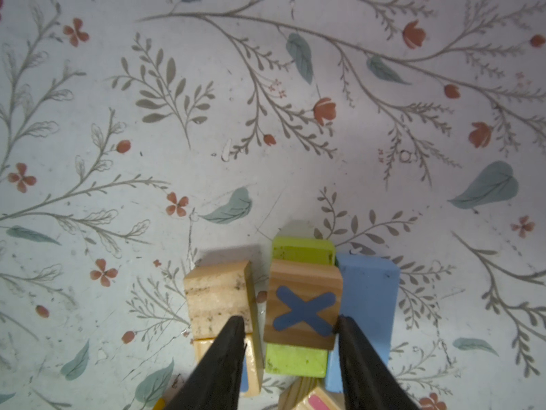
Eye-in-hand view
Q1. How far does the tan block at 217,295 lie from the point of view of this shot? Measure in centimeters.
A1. 11.3 centimeters

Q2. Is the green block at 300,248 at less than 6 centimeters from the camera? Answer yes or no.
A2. No

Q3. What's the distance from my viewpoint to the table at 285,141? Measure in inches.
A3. 4.5 inches

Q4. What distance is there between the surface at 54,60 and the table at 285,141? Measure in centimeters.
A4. 12.2 centimeters

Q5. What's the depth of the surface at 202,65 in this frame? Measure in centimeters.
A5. 11.6 centimeters

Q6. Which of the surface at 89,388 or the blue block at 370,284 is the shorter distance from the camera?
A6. The blue block at 370,284

